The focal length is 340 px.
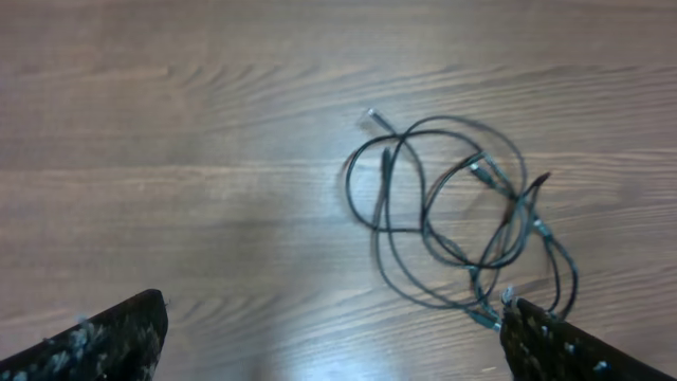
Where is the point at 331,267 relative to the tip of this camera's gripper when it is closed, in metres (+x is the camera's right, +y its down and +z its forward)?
(-0.009, 0.062, 0.336)

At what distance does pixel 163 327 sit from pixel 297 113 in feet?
1.20

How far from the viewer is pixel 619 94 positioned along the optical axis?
0.48 metres

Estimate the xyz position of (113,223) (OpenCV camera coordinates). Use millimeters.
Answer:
(-270, 39, 408)

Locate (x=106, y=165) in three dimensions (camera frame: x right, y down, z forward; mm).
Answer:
(-280, -30, 410)

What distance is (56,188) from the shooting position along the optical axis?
0.40m

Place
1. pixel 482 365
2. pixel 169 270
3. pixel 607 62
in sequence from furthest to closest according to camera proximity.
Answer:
pixel 607 62 > pixel 482 365 > pixel 169 270

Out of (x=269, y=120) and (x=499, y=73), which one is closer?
(x=269, y=120)

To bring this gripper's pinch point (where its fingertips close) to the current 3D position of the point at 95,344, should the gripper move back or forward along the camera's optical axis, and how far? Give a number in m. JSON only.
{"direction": "back", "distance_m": 0.028}

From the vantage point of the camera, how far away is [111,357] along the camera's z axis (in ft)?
0.24

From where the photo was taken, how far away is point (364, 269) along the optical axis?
43.5cm

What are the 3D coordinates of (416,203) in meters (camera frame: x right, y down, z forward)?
(0.099, 0.016, 0.445)

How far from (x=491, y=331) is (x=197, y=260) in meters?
0.39

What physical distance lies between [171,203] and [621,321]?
0.61m

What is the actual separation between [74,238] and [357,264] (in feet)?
1.11

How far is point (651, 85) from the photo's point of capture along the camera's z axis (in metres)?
0.49

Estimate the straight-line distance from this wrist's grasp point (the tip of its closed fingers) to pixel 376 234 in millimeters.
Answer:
347

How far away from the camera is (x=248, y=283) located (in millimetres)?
420

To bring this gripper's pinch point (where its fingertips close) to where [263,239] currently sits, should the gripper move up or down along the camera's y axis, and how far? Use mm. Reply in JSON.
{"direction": "down", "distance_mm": 26}

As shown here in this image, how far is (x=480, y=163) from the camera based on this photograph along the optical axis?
1.496 feet

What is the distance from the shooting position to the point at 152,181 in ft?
1.36

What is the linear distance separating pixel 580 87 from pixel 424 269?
0.34m

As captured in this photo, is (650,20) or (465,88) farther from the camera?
(650,20)

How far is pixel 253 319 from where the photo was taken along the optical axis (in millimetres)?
419

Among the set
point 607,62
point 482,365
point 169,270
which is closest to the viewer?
point 169,270

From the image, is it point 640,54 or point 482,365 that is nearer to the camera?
point 482,365

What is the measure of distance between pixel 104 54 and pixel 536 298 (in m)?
0.63
